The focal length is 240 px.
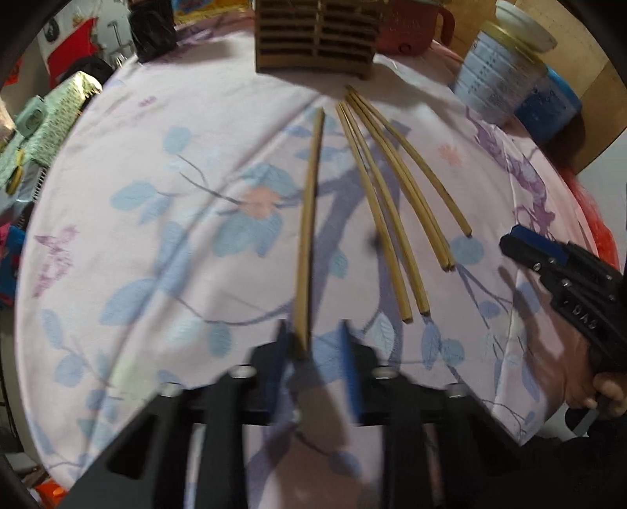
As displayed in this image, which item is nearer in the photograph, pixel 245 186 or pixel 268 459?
pixel 268 459

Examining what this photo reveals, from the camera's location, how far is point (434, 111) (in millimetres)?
237

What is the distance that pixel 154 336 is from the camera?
117 millimetres

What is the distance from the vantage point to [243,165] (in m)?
0.16

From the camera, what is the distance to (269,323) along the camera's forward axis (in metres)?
0.13

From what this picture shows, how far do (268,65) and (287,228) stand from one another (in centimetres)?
22.3

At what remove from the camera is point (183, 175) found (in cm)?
15.4

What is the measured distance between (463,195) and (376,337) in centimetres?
16.0

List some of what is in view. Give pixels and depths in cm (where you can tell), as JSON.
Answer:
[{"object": "floral tablecloth", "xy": [156, 234], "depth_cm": 13.7}, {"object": "slatted wooden holder", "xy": [313, 35]}]

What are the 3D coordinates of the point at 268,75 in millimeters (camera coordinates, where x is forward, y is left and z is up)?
(214, 54, 225)

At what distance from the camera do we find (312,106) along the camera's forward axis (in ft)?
0.65

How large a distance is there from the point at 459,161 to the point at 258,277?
0.763ft

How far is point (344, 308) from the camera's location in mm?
141

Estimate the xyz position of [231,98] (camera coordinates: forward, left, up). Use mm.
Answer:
(192, 85, 172)

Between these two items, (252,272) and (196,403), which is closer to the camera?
(196,403)

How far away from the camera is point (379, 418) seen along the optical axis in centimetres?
6.6

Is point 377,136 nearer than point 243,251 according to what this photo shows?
No

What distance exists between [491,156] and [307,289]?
11.85 inches
